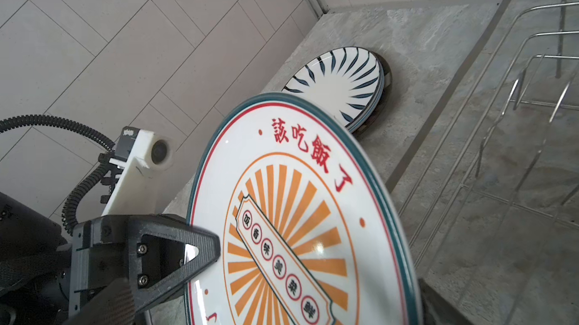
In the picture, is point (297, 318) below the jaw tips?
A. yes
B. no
A
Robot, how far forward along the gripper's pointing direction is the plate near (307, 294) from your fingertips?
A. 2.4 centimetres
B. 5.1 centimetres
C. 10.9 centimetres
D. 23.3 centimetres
A
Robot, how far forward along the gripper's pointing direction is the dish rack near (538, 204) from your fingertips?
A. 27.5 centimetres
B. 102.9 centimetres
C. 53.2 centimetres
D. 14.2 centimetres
D
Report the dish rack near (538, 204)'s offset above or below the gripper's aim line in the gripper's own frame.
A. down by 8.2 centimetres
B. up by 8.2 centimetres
A
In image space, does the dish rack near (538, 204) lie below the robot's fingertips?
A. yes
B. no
B
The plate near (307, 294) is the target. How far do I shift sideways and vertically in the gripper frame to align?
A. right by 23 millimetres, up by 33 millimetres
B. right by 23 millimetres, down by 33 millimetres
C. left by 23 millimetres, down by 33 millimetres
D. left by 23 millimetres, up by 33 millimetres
B
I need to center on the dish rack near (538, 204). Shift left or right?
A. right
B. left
A
